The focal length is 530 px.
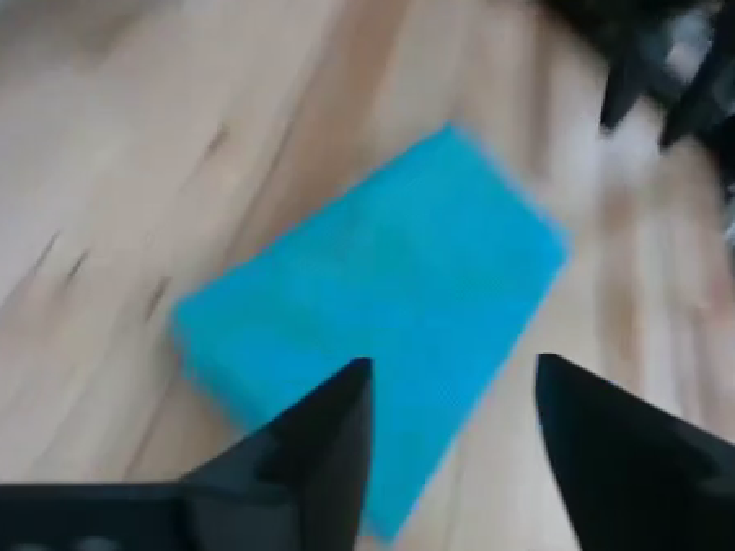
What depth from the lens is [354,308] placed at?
0.21m

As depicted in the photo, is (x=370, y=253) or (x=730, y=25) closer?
(x=370, y=253)

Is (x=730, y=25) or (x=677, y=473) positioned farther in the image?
(x=730, y=25)

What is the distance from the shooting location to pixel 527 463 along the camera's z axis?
24.5cm

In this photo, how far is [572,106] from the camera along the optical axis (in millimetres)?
435

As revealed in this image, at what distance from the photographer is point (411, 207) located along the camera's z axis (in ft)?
0.84

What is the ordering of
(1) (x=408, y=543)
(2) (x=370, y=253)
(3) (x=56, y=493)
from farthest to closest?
(2) (x=370, y=253)
(1) (x=408, y=543)
(3) (x=56, y=493)

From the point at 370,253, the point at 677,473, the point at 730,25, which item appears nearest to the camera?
the point at 677,473

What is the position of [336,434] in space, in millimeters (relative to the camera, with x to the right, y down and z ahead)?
(-4, 22, 72)

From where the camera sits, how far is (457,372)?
22.1 centimetres

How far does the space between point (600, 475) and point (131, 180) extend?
197 millimetres

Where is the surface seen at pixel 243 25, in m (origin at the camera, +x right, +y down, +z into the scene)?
(-0.063, -0.129, 0.278)

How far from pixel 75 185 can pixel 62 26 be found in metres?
0.07

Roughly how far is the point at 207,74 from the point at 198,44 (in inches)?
0.69

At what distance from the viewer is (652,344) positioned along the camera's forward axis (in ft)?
1.12

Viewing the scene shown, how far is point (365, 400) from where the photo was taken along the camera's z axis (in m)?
0.09

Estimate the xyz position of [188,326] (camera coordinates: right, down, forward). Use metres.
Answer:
(-0.060, 0.017, 0.182)

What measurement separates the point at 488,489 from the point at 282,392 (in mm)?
108

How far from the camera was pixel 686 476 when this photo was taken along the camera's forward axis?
0.184ft

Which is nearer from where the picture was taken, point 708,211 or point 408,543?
point 408,543

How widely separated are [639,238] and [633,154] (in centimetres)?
10.4

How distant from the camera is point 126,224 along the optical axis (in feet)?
0.66

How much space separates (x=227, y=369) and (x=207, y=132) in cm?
11.2
